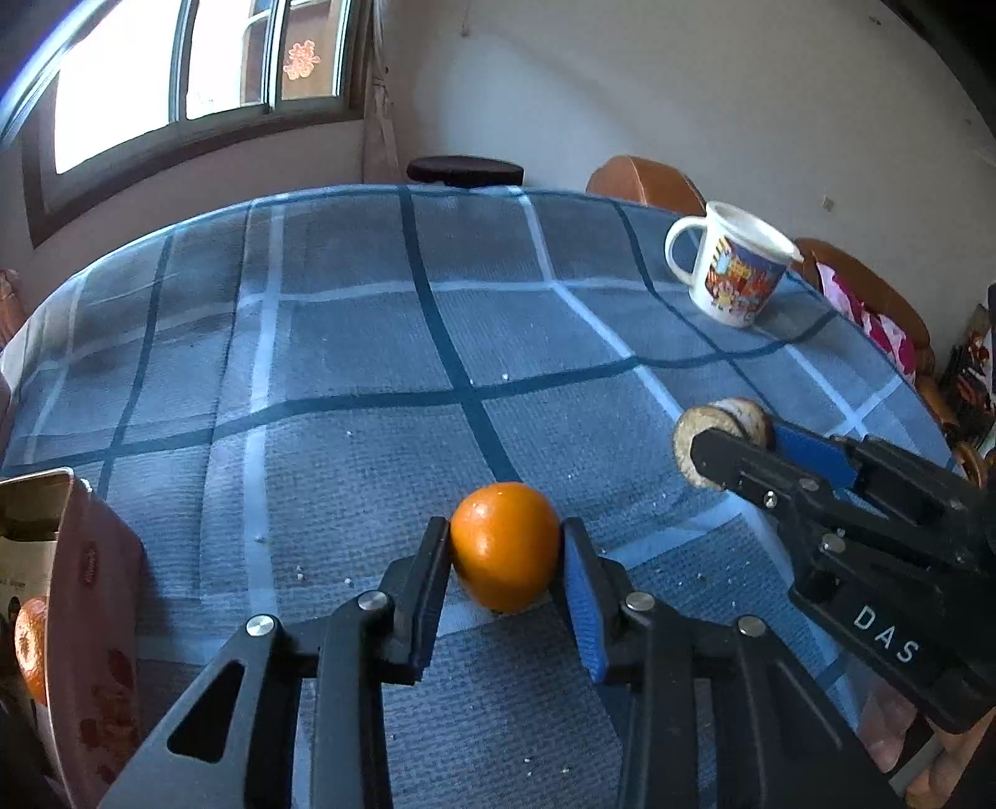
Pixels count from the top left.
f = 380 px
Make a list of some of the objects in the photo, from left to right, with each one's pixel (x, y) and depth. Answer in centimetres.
black round stool: [465, 172], 157.8 cm
brown leather chair: [642, 181], 101.5 cm
white mug: [742, 258], 25.2 cm

